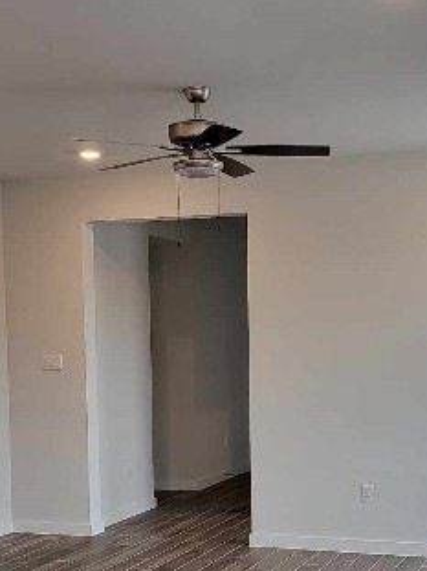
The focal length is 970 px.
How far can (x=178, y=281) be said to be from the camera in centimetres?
874

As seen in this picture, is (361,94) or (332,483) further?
(332,483)

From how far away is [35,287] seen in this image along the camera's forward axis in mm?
7053

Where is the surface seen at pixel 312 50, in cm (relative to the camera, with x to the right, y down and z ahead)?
(39, -91, 396)

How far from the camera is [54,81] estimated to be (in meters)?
4.39

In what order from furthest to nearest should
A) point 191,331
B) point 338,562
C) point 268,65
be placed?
point 191,331 > point 338,562 > point 268,65

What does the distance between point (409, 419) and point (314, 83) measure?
2452 mm

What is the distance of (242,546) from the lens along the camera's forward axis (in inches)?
251

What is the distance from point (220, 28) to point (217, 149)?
1.02 metres

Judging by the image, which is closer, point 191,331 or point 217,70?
point 217,70

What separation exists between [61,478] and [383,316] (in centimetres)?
263

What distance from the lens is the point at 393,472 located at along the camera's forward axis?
239 inches

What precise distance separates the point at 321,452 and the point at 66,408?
191cm

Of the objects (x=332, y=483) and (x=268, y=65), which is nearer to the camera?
(x=268, y=65)

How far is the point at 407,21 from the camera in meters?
3.60

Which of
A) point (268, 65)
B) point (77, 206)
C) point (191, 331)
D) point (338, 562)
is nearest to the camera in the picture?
point (268, 65)

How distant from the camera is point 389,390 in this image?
608 centimetres

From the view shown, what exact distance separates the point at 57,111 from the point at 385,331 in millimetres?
2448

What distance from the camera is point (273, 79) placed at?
443cm

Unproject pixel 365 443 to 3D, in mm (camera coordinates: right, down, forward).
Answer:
(973, 1008, 6133)

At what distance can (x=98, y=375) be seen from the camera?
7.08 m

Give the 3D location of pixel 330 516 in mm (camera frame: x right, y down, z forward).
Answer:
(766, 1508, 6219)

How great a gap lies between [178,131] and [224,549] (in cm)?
307
